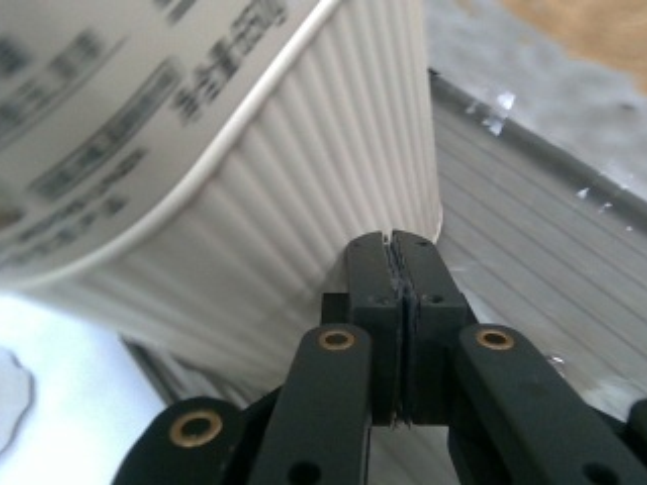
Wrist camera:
Q1. How far does the spot at pixel x=87, y=338 lie from the point of view of this shot?
A1. Its depth is about 18.9 centimeters.

Q2. How far back from the lens is the spot at pixel x=470, y=190?
A2. About 17.5 centimeters from the camera.

Q3. Estimate the distance between the camera and the spot at pixel x=81, y=340.
A3. The camera is 18.9 centimeters from the spot at pixel x=81, y=340.

